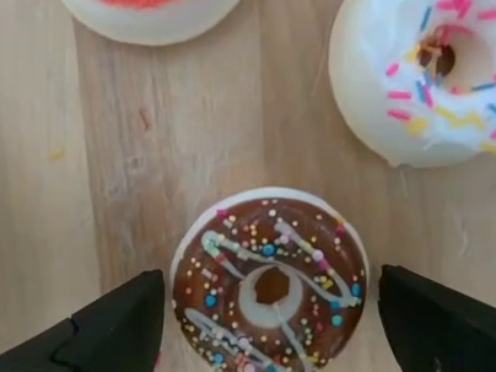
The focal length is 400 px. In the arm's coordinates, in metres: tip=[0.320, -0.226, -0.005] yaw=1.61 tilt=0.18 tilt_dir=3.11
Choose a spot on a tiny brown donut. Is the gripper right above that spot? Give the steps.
Tiny brown donut: at (269, 286)
Going straight down, the gripper lands at: (268, 277)
Gap right in the image ≈ -0.001 m
Gap up in the image ≈ 0.003 m
Image right, in the arm's axes = (cos(yaw), sin(yaw)) = (cos(1.61), sin(1.61)) = (-0.039, 0.999)
Image up, in the arm's axes = (-sin(yaw), cos(yaw)) = (-0.999, -0.039)
Move = gap right × image right + gap up × image up = -0.001 × (-0.039, 0.999) + 0.003 × (-0.999, -0.039) = (-0.003, -0.001) m
Goal = tip + move = (0.320, -0.226) + (-0.003, -0.001) = (0.317, -0.227) m
Distance to move = √((-0.003)² + (-0.001)²) = 0.003 m
Lined up (within 0.02 m)? 0.003 < 0.02, so yes
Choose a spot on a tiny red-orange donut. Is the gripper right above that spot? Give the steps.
Tiny red-orange donut: at (150, 1)
Going straight down, the gripper lands at: (268, 277)
Gap right in the image ≈ -0.026 m
Gap up in the image ≈ 0.064 m
Image right, in the arm's axes = (cos(yaw), sin(yaw)) = (cos(1.61), sin(1.61)) = (-0.039, 0.999)
Image up, in the arm's axes = (-sin(yaw), cos(yaw)) = (-0.999, -0.039)
Move = gap right × image right + gap up × image up = -0.026 × (-0.039, 0.999) + 0.064 × (-0.999, -0.039) = (-0.063, -0.028) m
Goal = tip + move = (0.320, -0.226) + (-0.063, -0.028) = (0.257, -0.254) m
Distance to move = √((-0.063)² + (-0.028)²) = 0.069 m
Lined up (within 0.02 m)? 0.069 ≥ 0.02, so no
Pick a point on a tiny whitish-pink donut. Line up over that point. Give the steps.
Tiny whitish-pink donut: at (457, 63)
Going straight down, the gripper lands at: (268, 277)
Gap right in the image ≈ 0.040 m
Gap up in the image ≈ 0.054 m
Image right, in the arm's axes = (cos(yaw), sin(yaw)) = (cos(1.61), sin(1.61)) = (-0.039, 0.999)
Image up, in the arm's axes = (-sin(yaw), cos(yaw)) = (-0.999, -0.039)
Move = gap right × image right + gap up × image up = 0.040 × (-0.039, 0.999) + 0.054 × (-0.999, -0.039) = (-0.056, 0.038) m
Goal = tip + move = (0.320, -0.226) + (-0.056, 0.038) = (0.264, -0.188) m
Distance to move = √((-0.056)² + 0.038²) = 0.068 m
Lined up already (within 0.02 m)? 0.068 ≥ 0.02, so no
